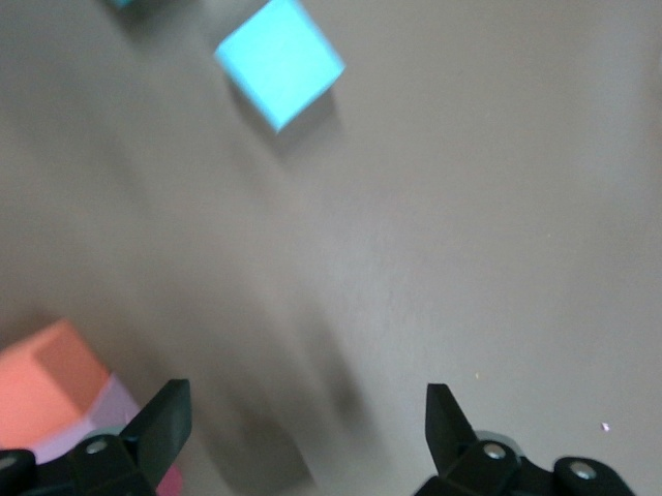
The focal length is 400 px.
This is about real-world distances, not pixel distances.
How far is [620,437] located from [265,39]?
1.852ft

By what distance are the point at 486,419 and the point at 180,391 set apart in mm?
386

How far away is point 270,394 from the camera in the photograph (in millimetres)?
381

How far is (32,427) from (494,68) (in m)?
0.461

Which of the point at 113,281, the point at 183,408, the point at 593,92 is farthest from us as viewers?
the point at 593,92

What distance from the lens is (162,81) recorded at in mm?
302

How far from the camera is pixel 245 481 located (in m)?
0.399

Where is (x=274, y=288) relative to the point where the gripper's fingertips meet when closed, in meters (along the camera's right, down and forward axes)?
(-0.043, -0.030, 0.192)

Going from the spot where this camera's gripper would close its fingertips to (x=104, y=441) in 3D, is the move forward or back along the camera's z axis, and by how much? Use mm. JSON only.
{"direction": "back", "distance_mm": 58}

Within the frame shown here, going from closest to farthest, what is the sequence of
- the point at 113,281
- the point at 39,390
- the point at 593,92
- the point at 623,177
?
1. the point at 39,390
2. the point at 113,281
3. the point at 593,92
4. the point at 623,177

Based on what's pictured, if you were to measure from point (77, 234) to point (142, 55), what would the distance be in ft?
0.486

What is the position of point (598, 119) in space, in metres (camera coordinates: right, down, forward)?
(0.246, -0.124, 0.369)

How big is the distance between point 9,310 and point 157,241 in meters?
0.132

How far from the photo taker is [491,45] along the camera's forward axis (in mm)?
337

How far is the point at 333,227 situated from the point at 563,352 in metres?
0.288

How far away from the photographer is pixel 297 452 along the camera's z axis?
40.1 centimetres

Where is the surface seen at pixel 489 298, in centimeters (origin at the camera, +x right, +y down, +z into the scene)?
(15.4, 4.5, 39.6)

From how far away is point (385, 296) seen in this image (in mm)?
376

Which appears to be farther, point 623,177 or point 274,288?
point 623,177

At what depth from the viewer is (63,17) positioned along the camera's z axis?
0.282 m

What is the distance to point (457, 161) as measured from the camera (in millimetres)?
356

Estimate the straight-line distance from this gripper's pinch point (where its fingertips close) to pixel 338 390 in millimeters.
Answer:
239

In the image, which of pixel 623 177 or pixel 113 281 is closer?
pixel 113 281

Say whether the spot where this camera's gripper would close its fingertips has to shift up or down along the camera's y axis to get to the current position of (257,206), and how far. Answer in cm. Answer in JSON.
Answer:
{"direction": "up", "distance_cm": 10.1}

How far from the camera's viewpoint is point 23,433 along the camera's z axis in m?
0.290

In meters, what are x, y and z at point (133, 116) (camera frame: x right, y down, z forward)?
(-0.153, -0.104, 0.305)
